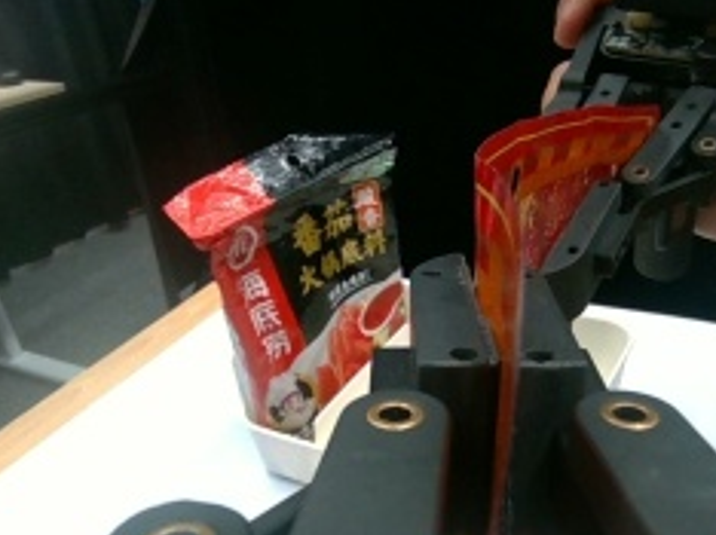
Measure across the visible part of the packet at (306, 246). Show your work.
Real size ≈ 16.0 cm
Endpoints: (267, 147), (357, 372)
Size in pixels = √((357 − 267)² + (372 − 147)²) = 242 px
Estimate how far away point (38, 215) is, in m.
2.295
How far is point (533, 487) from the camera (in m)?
0.082
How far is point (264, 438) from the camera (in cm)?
42.3
